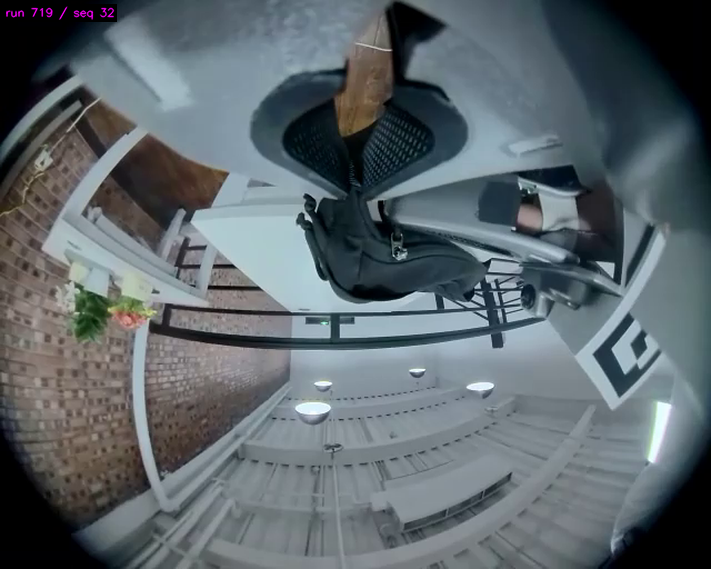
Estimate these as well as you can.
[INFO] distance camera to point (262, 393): 10.4 feet
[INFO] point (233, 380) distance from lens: 7.0 feet
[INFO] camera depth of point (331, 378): 18.1 feet
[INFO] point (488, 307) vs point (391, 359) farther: point (391, 359)
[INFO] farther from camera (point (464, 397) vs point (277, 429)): point (464, 397)
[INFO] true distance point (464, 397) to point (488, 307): 15.6 feet
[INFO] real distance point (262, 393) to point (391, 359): 14.6 feet
